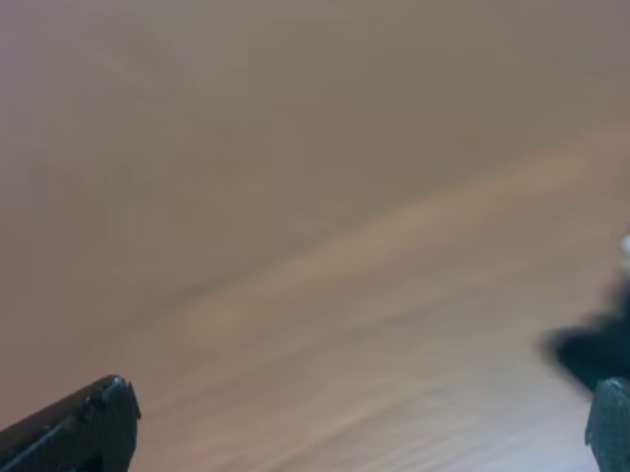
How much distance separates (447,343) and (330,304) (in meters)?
0.157

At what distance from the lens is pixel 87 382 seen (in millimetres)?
691

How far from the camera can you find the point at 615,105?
0.540 m

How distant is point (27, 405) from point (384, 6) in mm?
697

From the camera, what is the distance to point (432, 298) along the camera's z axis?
0.510m

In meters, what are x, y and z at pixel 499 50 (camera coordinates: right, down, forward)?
(0.194, -0.195, 0.489)

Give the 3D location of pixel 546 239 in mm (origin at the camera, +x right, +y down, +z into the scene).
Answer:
(242, 4, 489)

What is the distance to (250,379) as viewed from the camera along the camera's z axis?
55.4 cm

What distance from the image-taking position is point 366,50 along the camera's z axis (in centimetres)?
47.9

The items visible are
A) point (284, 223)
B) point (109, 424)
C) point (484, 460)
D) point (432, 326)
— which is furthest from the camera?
point (284, 223)

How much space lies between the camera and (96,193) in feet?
1.844

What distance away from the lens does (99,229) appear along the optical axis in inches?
23.42

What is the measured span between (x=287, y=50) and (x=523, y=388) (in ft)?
1.238

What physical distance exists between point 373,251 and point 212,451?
0.281 m

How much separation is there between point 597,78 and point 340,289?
0.381 meters

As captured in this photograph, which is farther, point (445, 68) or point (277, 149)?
point (277, 149)

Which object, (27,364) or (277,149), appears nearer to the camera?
(277,149)

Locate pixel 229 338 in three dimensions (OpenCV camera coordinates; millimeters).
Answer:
(-104, 126, 616)

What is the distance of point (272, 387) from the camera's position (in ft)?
1.738

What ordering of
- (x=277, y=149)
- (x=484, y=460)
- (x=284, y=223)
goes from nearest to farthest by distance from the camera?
(x=484, y=460)
(x=277, y=149)
(x=284, y=223)

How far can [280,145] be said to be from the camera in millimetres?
541

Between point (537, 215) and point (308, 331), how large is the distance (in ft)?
0.941

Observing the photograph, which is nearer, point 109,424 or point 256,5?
point 109,424
